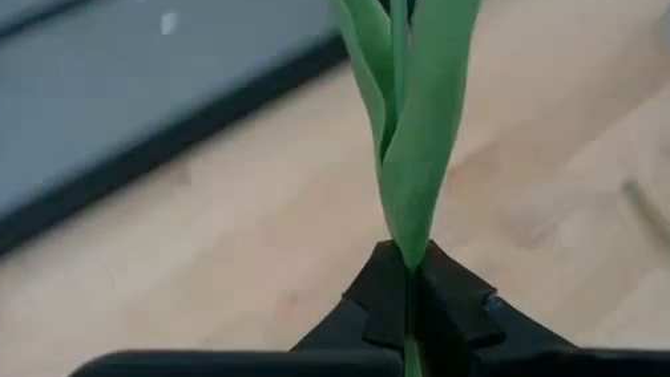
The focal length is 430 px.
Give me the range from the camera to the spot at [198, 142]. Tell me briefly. It's 0.306 m away.
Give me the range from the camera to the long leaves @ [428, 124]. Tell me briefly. It's 0.095 m away.
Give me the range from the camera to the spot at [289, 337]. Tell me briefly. It's 0.266 m away.
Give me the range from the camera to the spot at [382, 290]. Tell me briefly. It's 0.077 m away.
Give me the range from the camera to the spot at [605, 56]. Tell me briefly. It's 0.348 m away.
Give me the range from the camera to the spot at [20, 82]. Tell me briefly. It's 1.289 m away.
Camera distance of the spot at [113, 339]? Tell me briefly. I'd say 0.266 m.
